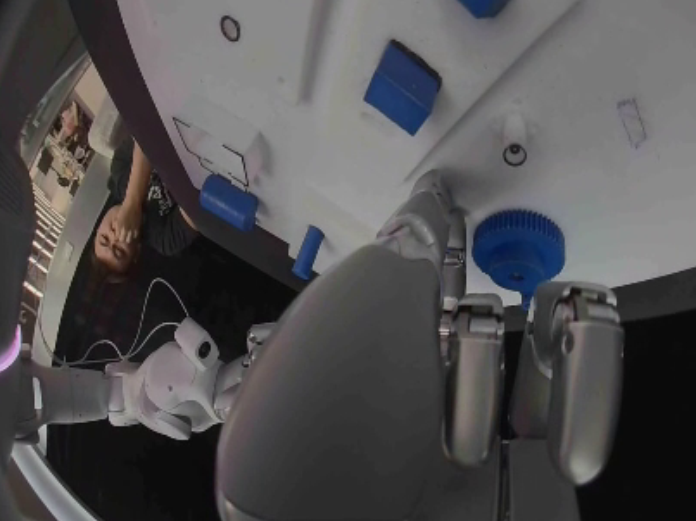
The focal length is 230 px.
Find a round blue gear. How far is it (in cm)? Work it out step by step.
Position in the image: (513, 251)
Endpoints: (492, 278), (546, 217)
Apparent size = √((546 - 492)² + (278 - 217)²) = 81 px
Actual size ≈ 4.5 cm
Depth = focal length · actual size / apparent size = 230 · 4.5 / 81 = 12.8 cm
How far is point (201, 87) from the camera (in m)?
0.113
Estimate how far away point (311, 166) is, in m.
0.152
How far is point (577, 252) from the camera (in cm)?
11.5
